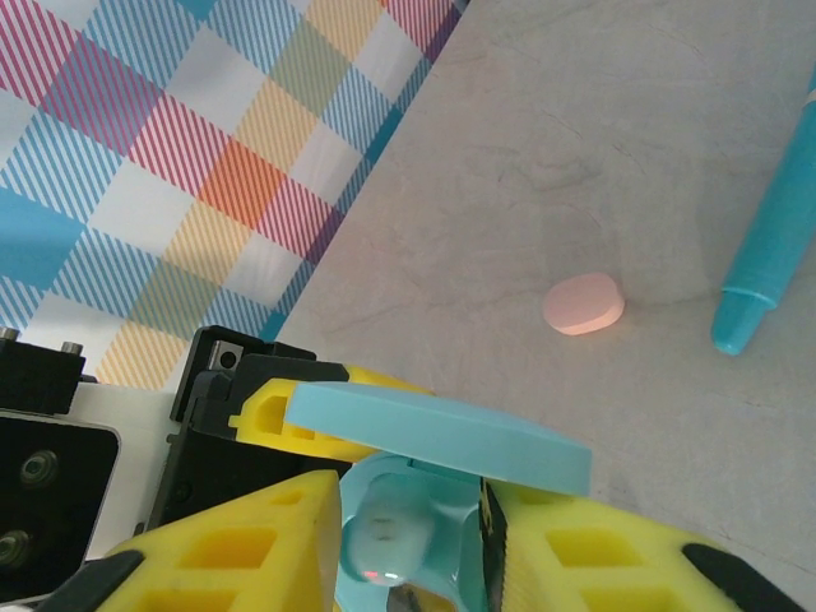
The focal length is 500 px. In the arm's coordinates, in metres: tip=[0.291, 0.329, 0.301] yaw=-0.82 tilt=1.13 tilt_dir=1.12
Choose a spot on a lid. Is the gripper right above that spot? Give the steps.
Lid: at (434, 435)
Spot straight below the gripper: (447, 506)
Gap right in the image ≈ 0.017 m, after correcting for the viewing angle (in raw pixels, the point is left of the landing spot)
Gap up in the image ≈ 0.005 m
Image right, in the arm's axes = (cos(yaw), sin(yaw)) = (cos(-0.82), sin(-0.82)) = (0.682, -0.731)
Image up, in the arm's axes = (-sin(yaw), cos(yaw)) = (0.731, 0.682)
Move = gap right × image right + gap up × image up = 0.017 × (0.682, -0.731) + 0.005 × (0.731, 0.682) = (0.015, -0.009) m
New position = tip + move = (0.291, 0.329) + (0.015, -0.009) = (0.306, 0.320) m
Distance to move = √(0.015² + (-0.009)²) = 0.017 m
Lined up (within 0.02 m)? 0.017 < 0.02, so yes
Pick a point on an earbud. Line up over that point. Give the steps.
Earbud: at (389, 536)
Spot straight below the gripper: (447, 506)
Gap right in the image ≈ -0.011 m
Gap up in the image ≈ -0.005 m
Image right, in the arm's axes = (cos(yaw), sin(yaw)) = (cos(-0.82), sin(-0.82)) = (0.682, -0.731)
Image up, in the arm's axes = (-sin(yaw), cos(yaw)) = (0.731, 0.682)
Move = gap right × image right + gap up × image up = -0.011 × (0.682, -0.731) + (-0.005) × (0.731, 0.682) = (-0.011, 0.005) m
New position = tip + move = (0.291, 0.329) + (-0.011, 0.005) = (0.280, 0.334) m
Distance to move = √((-0.011)² + 0.005²) = 0.012 m
Lined up already (within 0.02 m)? 0.012 < 0.02, so yes
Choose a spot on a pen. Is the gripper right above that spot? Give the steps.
Pen: at (772, 242)
Spot straight below the gripper: (447, 506)
Gap right in the image ≈ 0.090 m
Gap up in the image ≈ 0.172 m
Image right, in the arm's axes = (cos(yaw), sin(yaw)) = (cos(-0.82), sin(-0.82)) = (0.682, -0.731)
Image up, in the arm's axes = (-sin(yaw), cos(yaw)) = (0.731, 0.682)
Move = gap right × image right + gap up × image up = 0.090 × (0.682, -0.731) + 0.172 × (0.731, 0.682) = (0.187, 0.052) m
New position = tip + move = (0.291, 0.329) + (0.187, 0.052) = (0.478, 0.381) m
Distance to move = √(0.187² + 0.052²) = 0.194 m
Lined up (within 0.02 m)? 0.194 ≥ 0.02, so no
